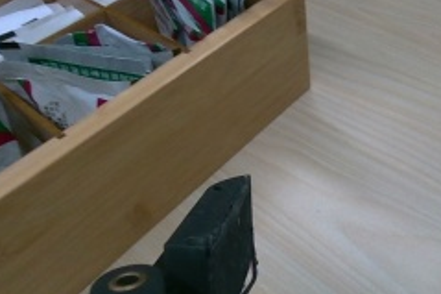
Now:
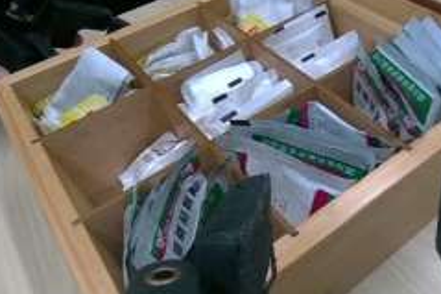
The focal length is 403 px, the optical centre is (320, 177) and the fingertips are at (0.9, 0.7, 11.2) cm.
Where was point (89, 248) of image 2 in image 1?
out of view
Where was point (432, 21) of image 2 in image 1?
out of view
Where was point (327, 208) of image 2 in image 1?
[99, 110]
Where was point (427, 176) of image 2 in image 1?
[216, 77]
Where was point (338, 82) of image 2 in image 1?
[134, 8]
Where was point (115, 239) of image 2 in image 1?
out of view
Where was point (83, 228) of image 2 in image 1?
out of view
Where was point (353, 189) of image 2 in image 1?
[127, 91]
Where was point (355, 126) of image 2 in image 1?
[136, 39]
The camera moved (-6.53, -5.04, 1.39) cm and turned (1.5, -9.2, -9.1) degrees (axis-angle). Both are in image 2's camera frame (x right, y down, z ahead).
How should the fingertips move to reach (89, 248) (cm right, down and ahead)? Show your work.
Match in image 1: out of view, so can't triangulate
Estimated depth ≈ 16.9 cm
Right of the camera = (x − centre x) × depth / focal length = (89 − 320) × 16.9 / 403 = -9.7 cm
Down from the camera = (y − centre y) × depth / focal length = (248 − 177) × 16.9 / 403 = 3.0 cm
From the fingertips = (right, down, depth) − fingertips = (-9.7, 3.0, 16.9) − (0.9, 0.7, 11.2) = (-10.6, 2.3, 5.7) cm
If I closed now, would that point be between the fingertips? no
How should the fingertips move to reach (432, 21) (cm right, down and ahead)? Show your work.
Match in image 1: out of view, so can't triangulate
Estimated depth ≈ 23.8 cm
Right of the camera = (x − centre x) × depth / focal length = (432 − 320) × 23.8 / 403 = 6.6 cm
Down from the camera = (y − centre y) × depth / focal length = (21 − 177) × 23.8 / 403 = -9.2 cm
From the fingertips = (right, down, depth) − fingertips = (6.6, -9.2, 23.8) − (0.9, 0.7, 11.2) = (5.7, -9.9, 12.6) cm
If I closed now, would that point be between the fingertips? no
